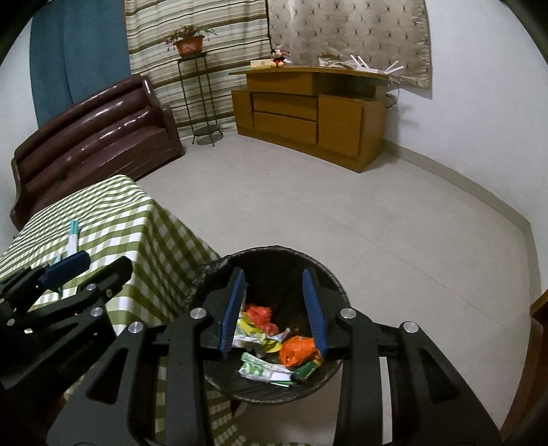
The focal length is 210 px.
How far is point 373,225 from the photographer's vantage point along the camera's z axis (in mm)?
978

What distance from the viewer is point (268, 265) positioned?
1.042 feet

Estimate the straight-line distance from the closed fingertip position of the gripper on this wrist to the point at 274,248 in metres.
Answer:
0.178

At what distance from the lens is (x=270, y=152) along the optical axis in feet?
5.394

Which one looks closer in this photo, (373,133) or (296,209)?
(296,209)

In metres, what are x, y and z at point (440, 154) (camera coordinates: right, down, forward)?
(1.268, -0.520, 1.191)

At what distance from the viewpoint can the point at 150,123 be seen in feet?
5.659

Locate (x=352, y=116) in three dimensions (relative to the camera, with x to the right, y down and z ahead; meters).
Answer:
(0.467, -0.631, 1.090)

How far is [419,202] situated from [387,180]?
0.271 metres

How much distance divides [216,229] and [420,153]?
5.167 feet

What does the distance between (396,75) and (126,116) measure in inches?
97.41

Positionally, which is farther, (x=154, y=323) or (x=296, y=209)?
(x=296, y=209)

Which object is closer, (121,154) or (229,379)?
(229,379)

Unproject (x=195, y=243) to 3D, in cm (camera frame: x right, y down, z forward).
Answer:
(-13.1, 3.5, 33.4)

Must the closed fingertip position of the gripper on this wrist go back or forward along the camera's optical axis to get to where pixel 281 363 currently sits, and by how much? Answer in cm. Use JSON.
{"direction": "forward", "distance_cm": 10.9}

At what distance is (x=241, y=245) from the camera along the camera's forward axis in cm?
96.8

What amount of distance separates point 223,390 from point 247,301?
0.170 metres

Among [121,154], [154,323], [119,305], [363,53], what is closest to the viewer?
[119,305]

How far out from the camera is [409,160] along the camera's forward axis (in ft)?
4.673

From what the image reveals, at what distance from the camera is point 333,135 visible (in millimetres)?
1278

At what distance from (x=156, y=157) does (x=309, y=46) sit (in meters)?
1.689

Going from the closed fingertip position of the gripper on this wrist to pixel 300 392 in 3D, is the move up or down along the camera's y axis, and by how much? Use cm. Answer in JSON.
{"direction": "down", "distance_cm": 15.0}

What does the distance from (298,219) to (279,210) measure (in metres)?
0.125

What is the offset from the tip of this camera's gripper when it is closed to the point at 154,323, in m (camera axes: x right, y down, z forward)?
(-0.123, 0.066, 0.044)

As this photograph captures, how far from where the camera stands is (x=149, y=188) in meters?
1.454

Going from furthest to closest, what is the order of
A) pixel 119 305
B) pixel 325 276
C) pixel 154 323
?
pixel 325 276 → pixel 154 323 → pixel 119 305

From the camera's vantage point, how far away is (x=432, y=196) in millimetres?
1114
